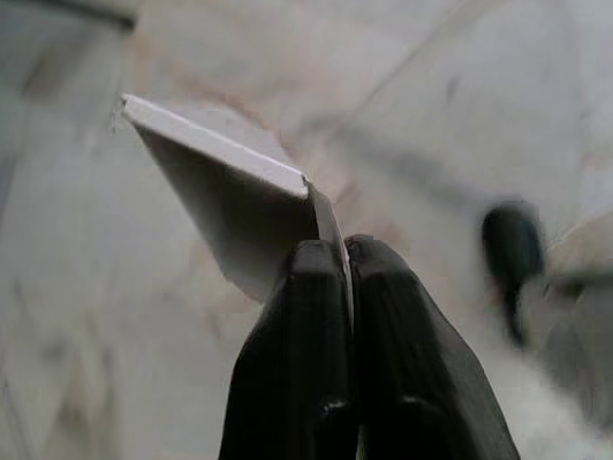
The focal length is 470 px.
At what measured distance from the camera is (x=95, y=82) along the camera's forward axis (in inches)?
32.23

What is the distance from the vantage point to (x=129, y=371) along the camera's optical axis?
80.4 centimetres

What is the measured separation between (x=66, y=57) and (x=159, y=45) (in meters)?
0.186

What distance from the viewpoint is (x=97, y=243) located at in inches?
32.18

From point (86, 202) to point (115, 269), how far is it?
0.430 ft

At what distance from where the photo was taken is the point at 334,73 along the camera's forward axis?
2.208 ft

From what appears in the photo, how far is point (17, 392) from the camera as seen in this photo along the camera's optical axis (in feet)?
2.805

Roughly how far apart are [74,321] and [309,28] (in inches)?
25.07

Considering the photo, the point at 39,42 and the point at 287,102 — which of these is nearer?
the point at 287,102

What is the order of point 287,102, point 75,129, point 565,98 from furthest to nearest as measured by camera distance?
point 75,129
point 287,102
point 565,98

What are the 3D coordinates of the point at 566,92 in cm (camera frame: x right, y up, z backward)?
(32.9, 17.4, -59.0)

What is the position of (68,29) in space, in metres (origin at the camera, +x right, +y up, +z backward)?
(-0.431, 0.363, -0.832)

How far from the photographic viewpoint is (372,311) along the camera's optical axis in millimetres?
69

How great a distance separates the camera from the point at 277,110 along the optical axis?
70.5 centimetres

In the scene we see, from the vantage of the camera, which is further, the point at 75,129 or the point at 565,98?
the point at 75,129

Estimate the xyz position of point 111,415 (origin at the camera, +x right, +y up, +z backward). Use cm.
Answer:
(-33.9, -32.2, -81.2)

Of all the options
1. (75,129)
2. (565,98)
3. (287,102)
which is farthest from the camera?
(75,129)

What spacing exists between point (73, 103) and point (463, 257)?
71.0 cm

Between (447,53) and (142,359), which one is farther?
(142,359)

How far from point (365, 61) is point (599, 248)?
39.1cm

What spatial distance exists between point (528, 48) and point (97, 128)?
69.3 centimetres

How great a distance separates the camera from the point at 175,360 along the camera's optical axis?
782mm

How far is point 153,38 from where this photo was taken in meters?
0.796
